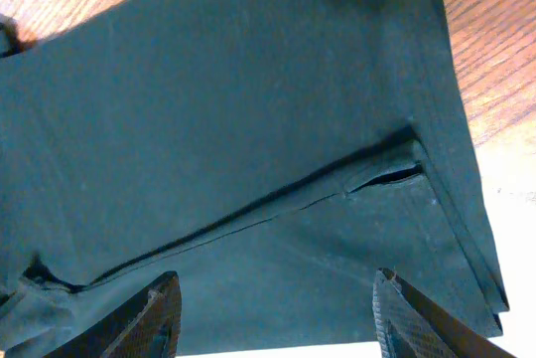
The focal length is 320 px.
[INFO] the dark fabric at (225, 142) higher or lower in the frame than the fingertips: higher
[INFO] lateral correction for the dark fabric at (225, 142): left
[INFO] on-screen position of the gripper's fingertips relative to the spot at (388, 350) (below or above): above
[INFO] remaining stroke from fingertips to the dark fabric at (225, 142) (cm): 17.0
